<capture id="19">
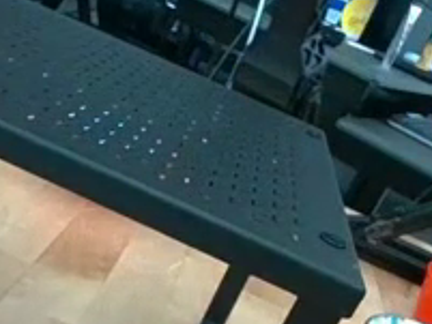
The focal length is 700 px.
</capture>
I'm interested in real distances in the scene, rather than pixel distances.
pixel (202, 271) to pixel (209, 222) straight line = 34.6 cm.
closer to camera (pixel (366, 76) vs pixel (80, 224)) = Pixel (80, 224).
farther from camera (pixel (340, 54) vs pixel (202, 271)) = Pixel (340, 54).
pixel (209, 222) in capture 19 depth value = 21.9 cm.
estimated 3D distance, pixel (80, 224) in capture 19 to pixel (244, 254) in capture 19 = 33.1 cm.
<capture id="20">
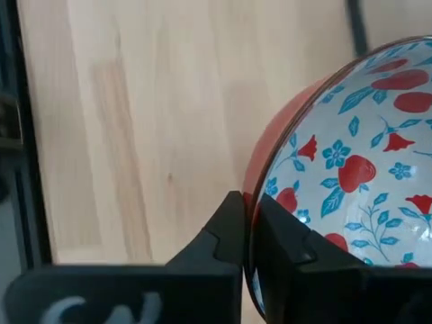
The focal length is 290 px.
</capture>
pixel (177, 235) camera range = 29.3 cm.
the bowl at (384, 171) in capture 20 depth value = 14.6 cm.
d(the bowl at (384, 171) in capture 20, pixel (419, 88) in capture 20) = 4.3 cm.
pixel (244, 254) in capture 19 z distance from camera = 22.0 cm.
